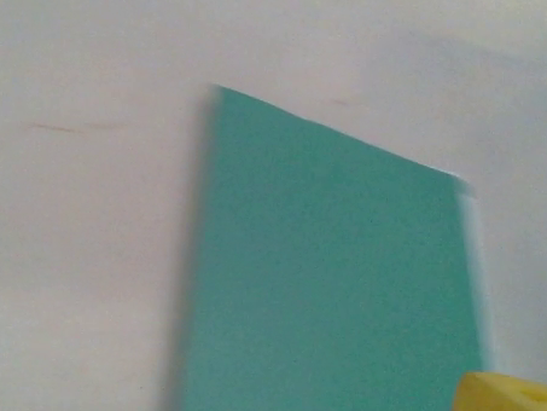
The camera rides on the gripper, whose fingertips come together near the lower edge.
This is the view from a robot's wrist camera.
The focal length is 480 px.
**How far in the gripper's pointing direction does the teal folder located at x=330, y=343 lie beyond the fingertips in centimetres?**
~17.9 cm.

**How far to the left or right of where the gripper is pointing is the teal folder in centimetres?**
7.9 cm right.

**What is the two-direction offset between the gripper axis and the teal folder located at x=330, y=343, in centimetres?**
7.9 cm right / 13.7 cm down.

